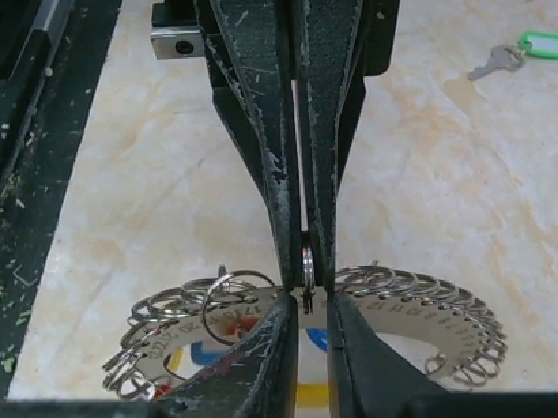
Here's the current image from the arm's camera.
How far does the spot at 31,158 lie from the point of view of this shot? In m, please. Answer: 0.335 metres.
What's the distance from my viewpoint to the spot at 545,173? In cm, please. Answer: 33.3 centimetres.
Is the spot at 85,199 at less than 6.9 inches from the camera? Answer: No.
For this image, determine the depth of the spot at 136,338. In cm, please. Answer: 15.6 centimetres.
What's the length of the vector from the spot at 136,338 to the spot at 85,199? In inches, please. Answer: 6.6 inches.
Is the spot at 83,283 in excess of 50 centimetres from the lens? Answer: No.
